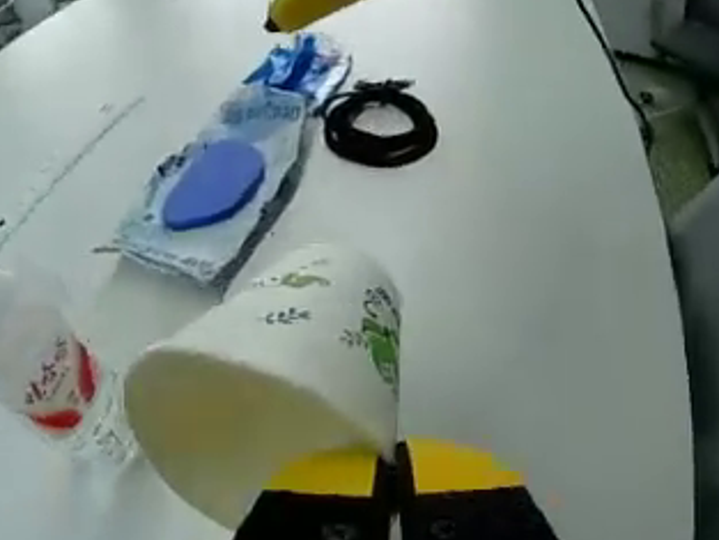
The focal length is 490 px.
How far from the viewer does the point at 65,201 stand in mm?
404

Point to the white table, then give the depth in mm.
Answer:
[543, 279], 317 mm

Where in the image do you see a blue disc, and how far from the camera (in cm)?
(214, 187), 38.0 cm

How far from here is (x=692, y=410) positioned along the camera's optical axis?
26.6 centimetres

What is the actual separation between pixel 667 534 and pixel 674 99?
2344 millimetres

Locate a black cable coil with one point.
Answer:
(382,122)

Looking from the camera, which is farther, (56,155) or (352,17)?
(352,17)

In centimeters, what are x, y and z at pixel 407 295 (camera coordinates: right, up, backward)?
(3.1, -1.7, -31.6)

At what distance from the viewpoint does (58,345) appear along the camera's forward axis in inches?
7.14

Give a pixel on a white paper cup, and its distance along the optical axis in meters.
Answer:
[272,382], 0.095 meters

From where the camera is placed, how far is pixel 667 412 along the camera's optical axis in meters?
0.243

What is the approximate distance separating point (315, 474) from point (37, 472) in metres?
0.264

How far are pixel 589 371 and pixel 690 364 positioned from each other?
0.097 metres

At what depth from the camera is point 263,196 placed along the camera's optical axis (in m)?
0.373

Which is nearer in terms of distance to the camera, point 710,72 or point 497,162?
point 497,162

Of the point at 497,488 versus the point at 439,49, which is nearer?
the point at 497,488

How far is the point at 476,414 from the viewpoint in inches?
10.22

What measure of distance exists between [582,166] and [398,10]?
0.422 metres

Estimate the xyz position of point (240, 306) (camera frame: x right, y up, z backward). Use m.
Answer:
(-0.029, -0.009, -0.116)

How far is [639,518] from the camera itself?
206 millimetres

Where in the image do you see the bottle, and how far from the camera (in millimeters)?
(19,348), 160 millimeters

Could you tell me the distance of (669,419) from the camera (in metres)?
0.240
